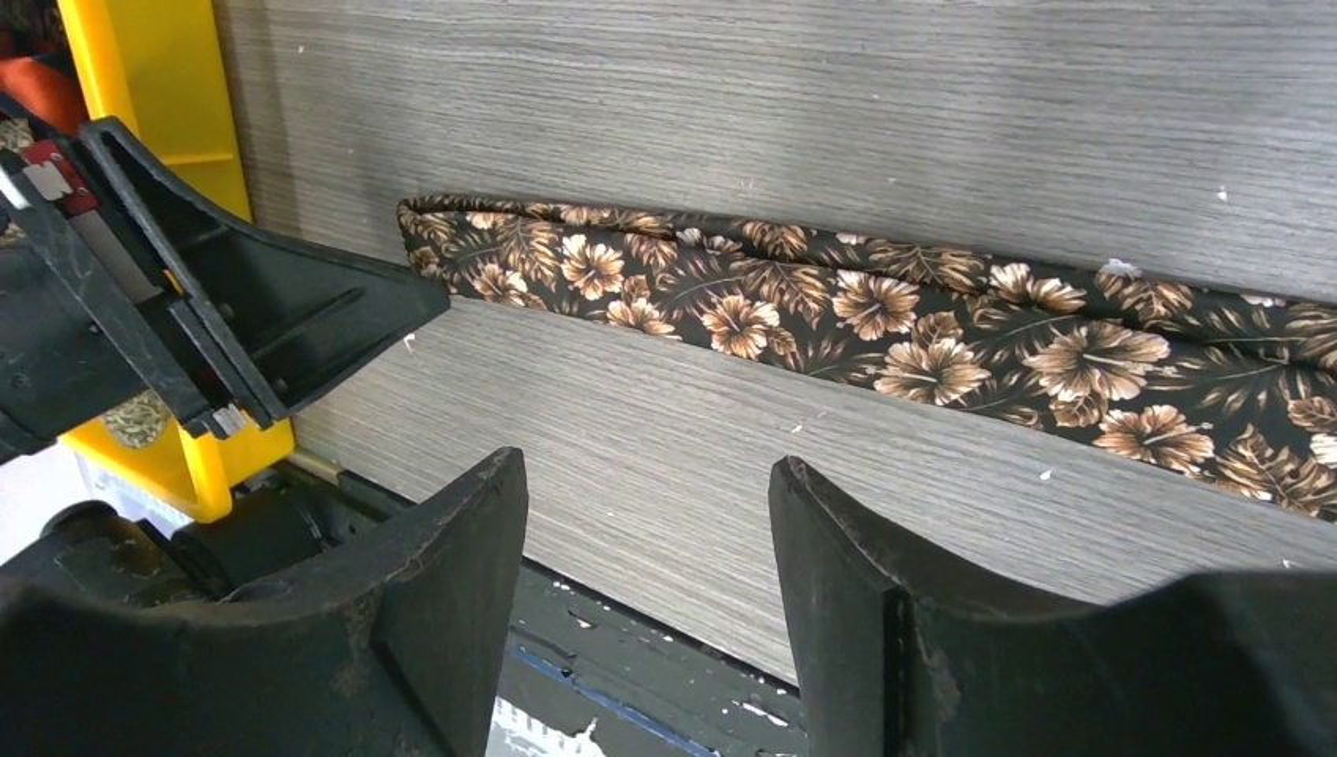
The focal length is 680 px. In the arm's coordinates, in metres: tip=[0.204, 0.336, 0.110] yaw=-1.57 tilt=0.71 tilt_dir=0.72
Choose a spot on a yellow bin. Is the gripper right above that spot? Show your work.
Yellow bin: pixel (141, 40)
Spot straight below the gripper: (784, 359)
Offset right in the picture ~ -0.268 m
Offset up in the picture ~ 0.105 m
Picture right, in the arm's axes = (cos(yaw), sin(yaw)) = (cos(-1.57), sin(-1.57)) = (0.001, -1.000)
Picture up, in the arm's axes = (-sin(yaw), cos(yaw)) = (1.000, 0.001)
Move = offset right * picture right + offset up * picture up = -0.268 * (0.001, -1.000) + 0.105 * (1.000, 0.001) = (0.105, 0.268) m
New position = tip + move = (0.204, 0.336) + (0.105, 0.268) = (0.309, 0.604) m
Distance to move = sqrt(0.105**2 + 0.268**2) = 0.288 m
Lined up (within 0.02 m)? 0.288 >= 0.02, so no
